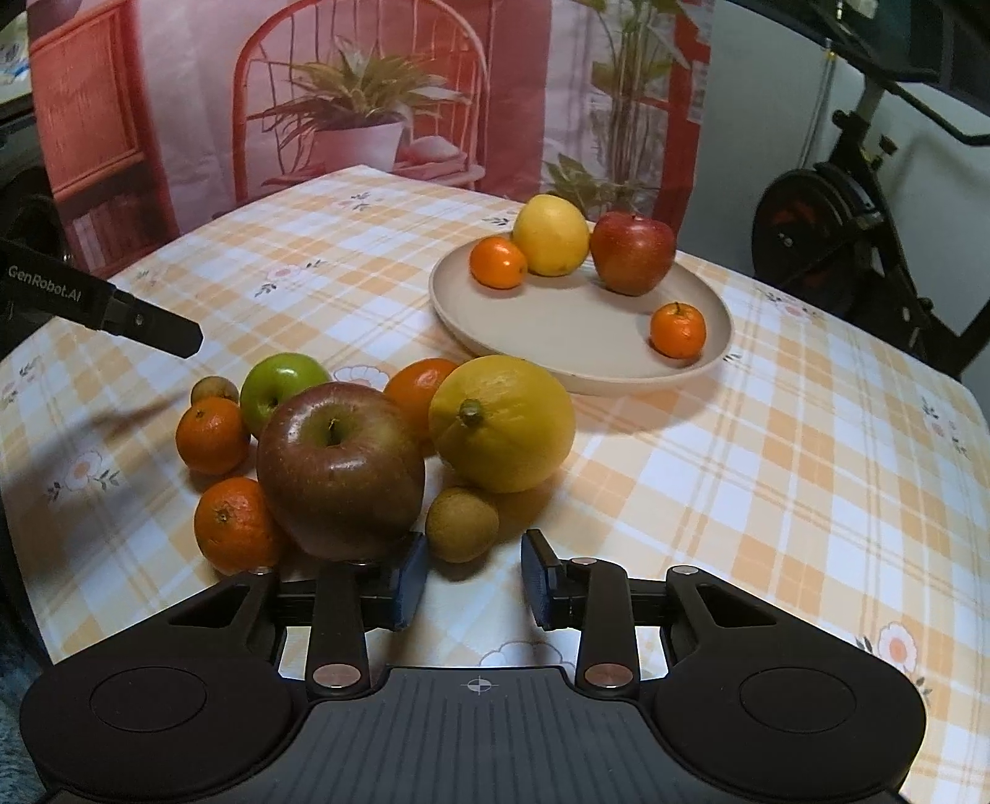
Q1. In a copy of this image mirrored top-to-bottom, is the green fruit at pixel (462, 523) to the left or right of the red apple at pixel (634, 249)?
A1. left

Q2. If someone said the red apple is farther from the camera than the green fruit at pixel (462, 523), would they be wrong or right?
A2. right

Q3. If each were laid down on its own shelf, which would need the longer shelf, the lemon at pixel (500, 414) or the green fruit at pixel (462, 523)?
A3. the lemon

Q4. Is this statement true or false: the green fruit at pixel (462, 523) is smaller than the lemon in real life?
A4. true

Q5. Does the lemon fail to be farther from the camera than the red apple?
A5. yes

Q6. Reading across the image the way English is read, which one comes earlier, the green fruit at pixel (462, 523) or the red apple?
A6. the green fruit

